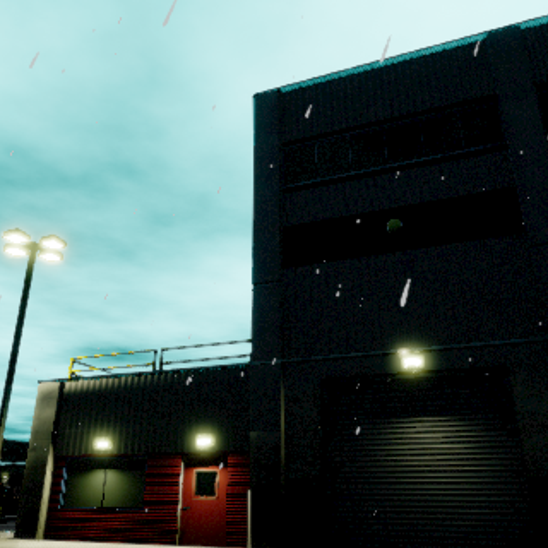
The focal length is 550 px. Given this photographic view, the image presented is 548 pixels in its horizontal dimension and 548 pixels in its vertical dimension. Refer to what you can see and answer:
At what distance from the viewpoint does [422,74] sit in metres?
18.1

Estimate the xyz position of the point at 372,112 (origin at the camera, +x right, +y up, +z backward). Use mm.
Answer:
(3262, 5453, -18236)

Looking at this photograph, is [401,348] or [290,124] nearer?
[401,348]

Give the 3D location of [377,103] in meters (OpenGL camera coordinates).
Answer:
(3.44, 5.75, -18.28)

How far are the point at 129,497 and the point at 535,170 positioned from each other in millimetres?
15142

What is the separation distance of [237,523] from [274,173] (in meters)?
10.8

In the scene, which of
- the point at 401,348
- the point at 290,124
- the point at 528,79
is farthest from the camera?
the point at 290,124

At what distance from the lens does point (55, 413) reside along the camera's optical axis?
59.8ft

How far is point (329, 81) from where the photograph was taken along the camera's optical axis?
761 inches

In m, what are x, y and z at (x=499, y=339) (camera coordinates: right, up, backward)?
(5.80, -1.65, -14.37)

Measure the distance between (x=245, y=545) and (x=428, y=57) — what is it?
16.0 metres

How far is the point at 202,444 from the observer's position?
16059 mm

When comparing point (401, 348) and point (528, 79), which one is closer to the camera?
point (401, 348)

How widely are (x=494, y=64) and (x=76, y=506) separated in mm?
18908

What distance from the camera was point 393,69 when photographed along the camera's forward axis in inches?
730

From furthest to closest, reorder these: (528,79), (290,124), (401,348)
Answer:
1. (290,124)
2. (528,79)
3. (401,348)

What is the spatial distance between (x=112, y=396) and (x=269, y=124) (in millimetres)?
10762

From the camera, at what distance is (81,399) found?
1829cm

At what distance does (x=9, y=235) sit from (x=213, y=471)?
1100 cm

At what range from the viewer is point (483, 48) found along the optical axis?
17576 mm

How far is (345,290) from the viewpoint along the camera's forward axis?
644 inches

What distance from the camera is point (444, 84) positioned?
694 inches

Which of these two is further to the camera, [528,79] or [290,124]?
[290,124]
